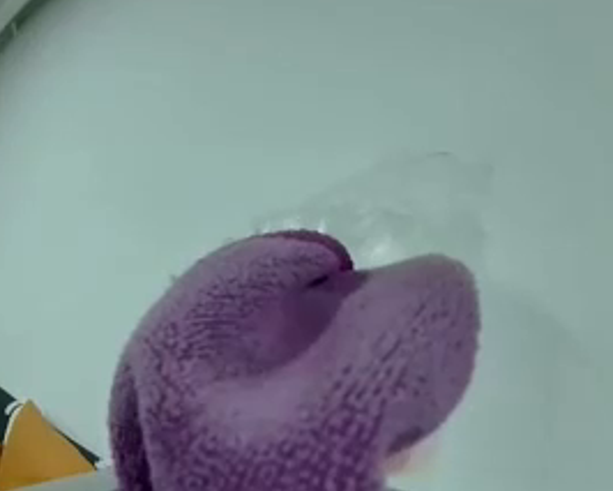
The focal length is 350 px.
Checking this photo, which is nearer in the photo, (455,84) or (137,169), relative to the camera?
(455,84)

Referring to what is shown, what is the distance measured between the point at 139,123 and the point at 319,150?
611 millimetres

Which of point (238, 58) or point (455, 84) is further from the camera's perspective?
point (238, 58)

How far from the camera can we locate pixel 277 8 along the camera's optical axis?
2.786 ft

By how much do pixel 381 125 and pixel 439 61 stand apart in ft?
0.597

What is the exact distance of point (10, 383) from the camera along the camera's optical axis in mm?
1108

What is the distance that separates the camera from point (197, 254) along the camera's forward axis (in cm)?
82.1

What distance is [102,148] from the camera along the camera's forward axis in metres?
1.038

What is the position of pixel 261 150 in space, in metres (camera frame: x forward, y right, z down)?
(0.797, -0.099, -0.220)

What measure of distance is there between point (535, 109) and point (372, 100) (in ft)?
1.025

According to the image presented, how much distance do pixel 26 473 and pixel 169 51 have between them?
141.5cm

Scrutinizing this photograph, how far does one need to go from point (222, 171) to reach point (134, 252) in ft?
1.150

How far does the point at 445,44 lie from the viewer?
679mm

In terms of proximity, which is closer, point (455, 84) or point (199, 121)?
point (455, 84)

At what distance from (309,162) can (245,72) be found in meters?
0.327

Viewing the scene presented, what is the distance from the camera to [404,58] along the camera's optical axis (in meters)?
0.706

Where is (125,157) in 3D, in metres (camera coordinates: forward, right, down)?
(0.982, -0.549, -0.287)

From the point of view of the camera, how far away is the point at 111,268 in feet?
3.061

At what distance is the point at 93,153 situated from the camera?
105.6 cm

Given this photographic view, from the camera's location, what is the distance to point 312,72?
0.780 m

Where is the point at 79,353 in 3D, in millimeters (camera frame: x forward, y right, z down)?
(945, -736, 349)
